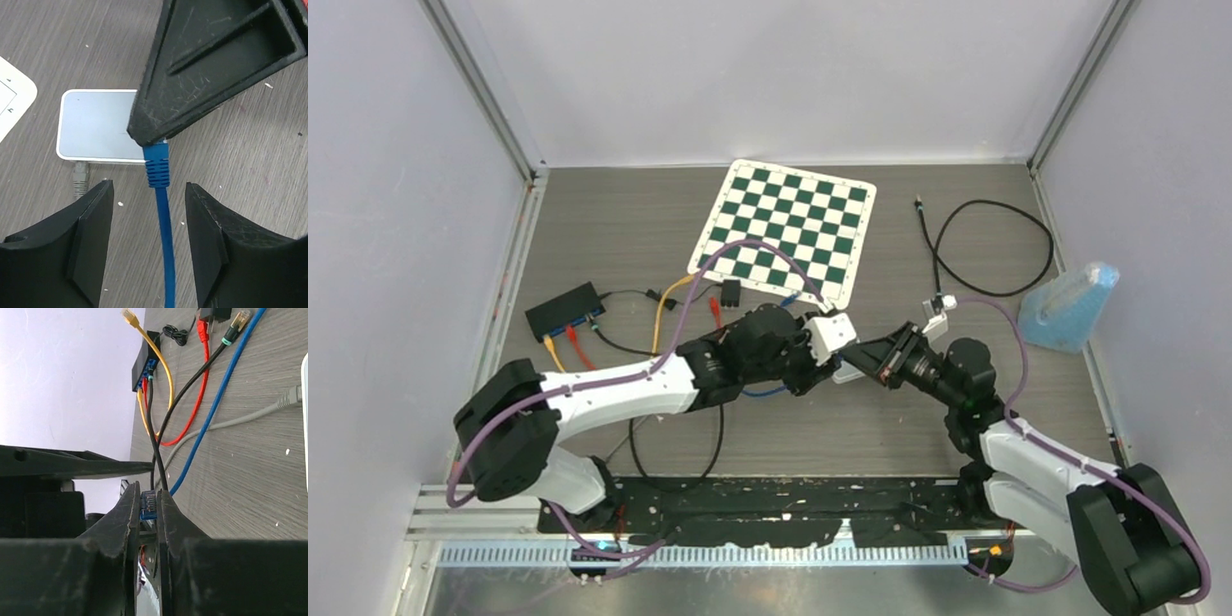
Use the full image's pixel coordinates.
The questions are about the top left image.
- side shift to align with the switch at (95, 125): 0.051m to the left.
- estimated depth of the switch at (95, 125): 0.261m.
